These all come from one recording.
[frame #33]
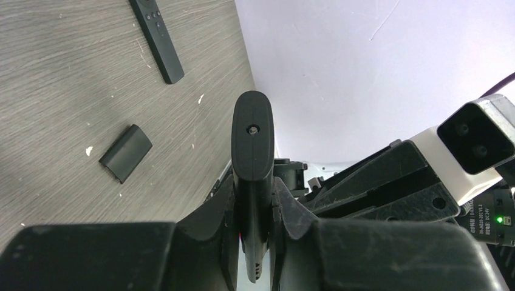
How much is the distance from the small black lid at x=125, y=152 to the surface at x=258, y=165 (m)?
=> 0.266 m
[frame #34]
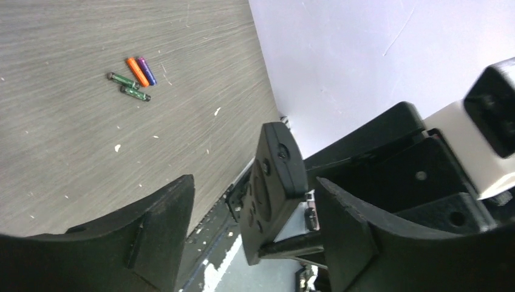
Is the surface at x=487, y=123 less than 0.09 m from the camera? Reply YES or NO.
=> NO
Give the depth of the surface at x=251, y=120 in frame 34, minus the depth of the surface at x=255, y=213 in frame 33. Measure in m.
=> 0.567 m
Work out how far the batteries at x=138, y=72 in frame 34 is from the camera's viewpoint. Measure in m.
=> 0.373 m
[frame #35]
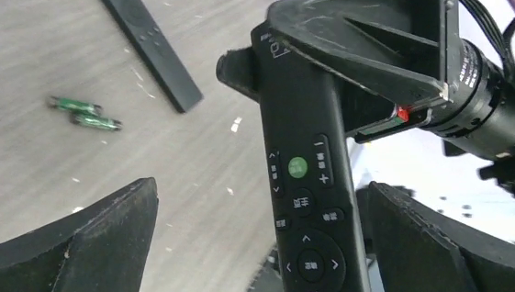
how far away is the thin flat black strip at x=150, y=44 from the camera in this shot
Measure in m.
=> 0.420 m
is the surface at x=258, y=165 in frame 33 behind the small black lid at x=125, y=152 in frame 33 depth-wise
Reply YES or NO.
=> NO
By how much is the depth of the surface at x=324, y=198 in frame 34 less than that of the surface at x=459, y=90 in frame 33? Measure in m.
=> 0.529 m
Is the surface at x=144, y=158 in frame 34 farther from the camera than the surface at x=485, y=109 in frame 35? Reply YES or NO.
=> YES
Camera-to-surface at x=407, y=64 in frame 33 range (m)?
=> 0.645 m
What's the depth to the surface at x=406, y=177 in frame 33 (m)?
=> 0.185 m
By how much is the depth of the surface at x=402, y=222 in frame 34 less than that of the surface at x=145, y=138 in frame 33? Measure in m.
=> 0.251 m
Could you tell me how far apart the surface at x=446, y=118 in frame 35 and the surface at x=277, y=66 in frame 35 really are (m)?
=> 0.114 m
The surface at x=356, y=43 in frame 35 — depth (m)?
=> 0.163 m
